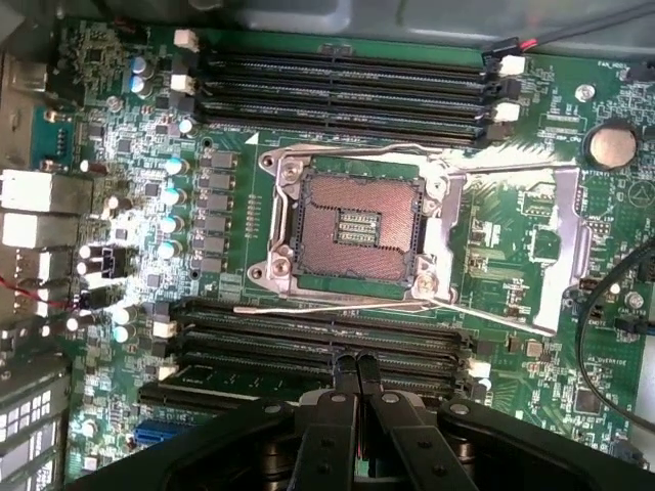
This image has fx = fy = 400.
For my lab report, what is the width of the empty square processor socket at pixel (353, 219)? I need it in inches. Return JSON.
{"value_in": 2.3}

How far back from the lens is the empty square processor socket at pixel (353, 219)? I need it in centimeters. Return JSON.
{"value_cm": 19.6}

